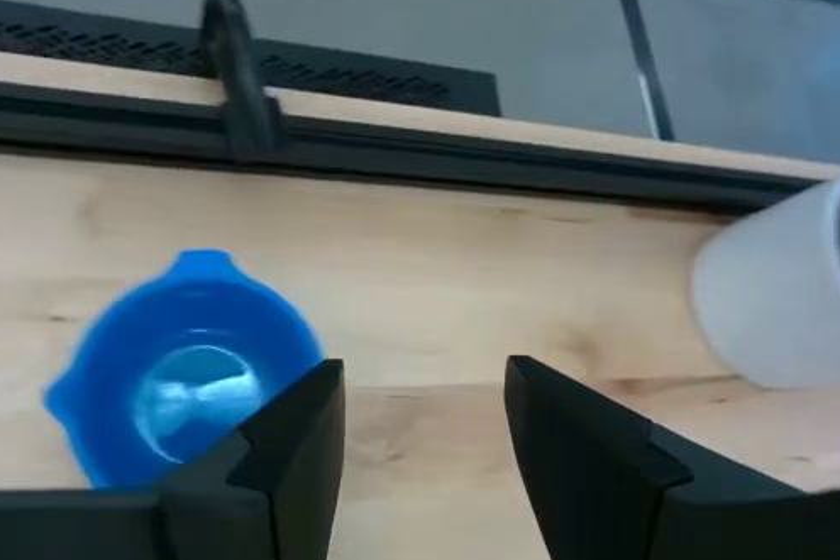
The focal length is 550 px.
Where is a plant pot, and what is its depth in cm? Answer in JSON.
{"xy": [808, 281], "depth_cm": 23.7}
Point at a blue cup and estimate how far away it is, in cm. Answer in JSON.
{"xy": [175, 391], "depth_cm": 17.1}
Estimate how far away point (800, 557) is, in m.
0.041
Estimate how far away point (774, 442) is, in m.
0.284
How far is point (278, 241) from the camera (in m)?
0.235
